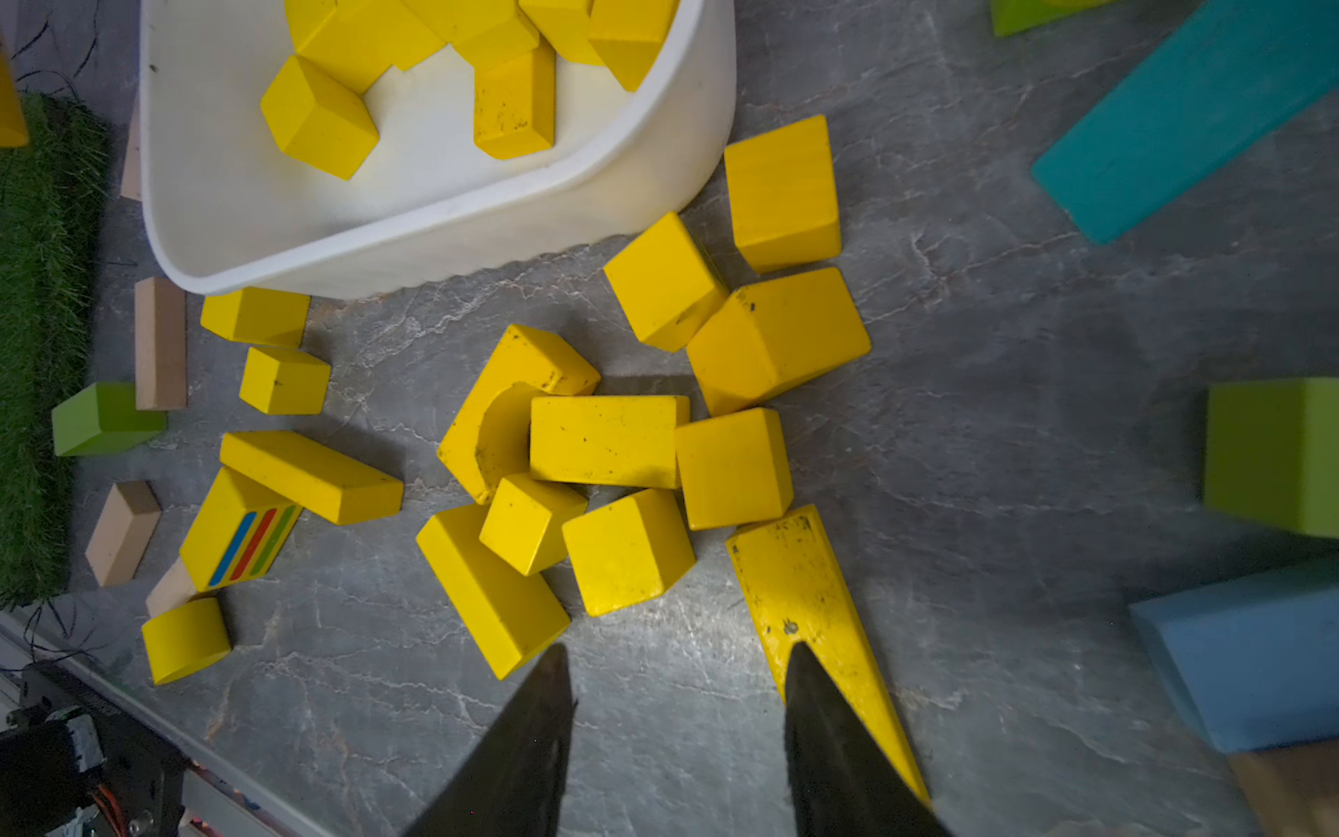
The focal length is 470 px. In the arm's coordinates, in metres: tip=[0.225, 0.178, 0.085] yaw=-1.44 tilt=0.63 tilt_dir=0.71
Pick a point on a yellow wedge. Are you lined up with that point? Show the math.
Yellow wedge: pixel (798, 580)
Spot straight below the gripper: (742, 587)
Offset right in the picture: about 0.017 m
Offset up in the picture: about 0.004 m
Picture right, in the arm's axes = (cos(yaw), sin(yaw)) = (cos(-1.44), sin(-1.44)) = (0.130, -0.991)
Picture up, in the arm's axes = (-sin(yaw), cos(yaw)) = (0.991, 0.130)
Move = offset right * picture right + offset up * picture up = 0.017 * (0.130, -0.991) + 0.004 * (0.991, 0.130) = (0.006, -0.016) m
Goal = tip + move = (0.225, 0.178) + (0.006, -0.016) = (0.231, 0.162) m
Length of the move = sqrt(0.006^2 + (-0.016)^2) = 0.017 m
Lined up (within 0.02 m)? 0.017 < 0.02, so yes
